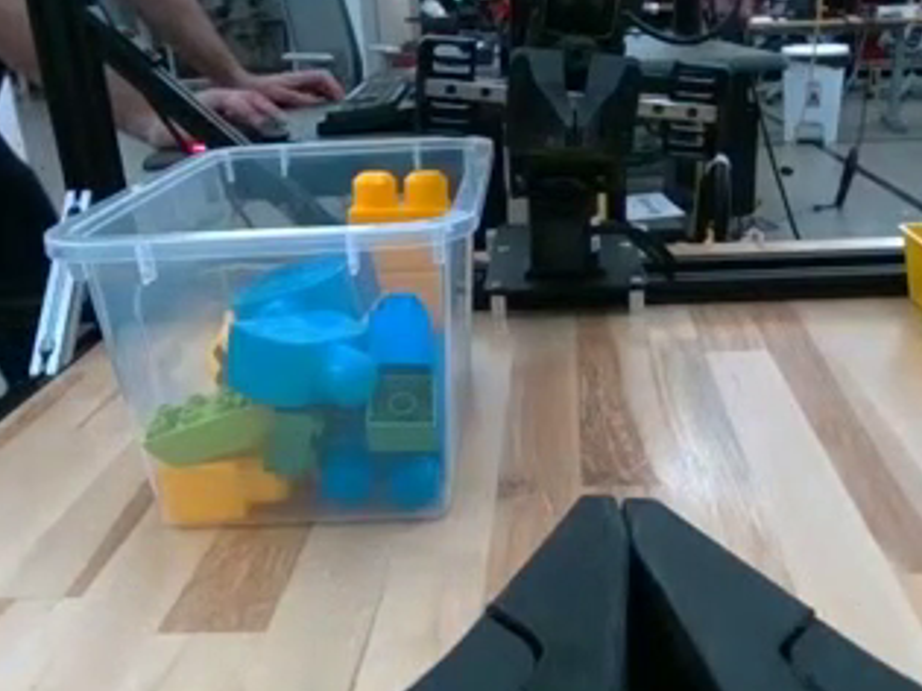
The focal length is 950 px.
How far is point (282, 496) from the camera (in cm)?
46.1
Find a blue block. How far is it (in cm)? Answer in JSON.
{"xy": [302, 367], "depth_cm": 42.7}
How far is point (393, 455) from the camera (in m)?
0.45
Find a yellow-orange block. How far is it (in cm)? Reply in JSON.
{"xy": [212, 496], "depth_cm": 46.0}
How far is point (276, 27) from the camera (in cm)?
525.8
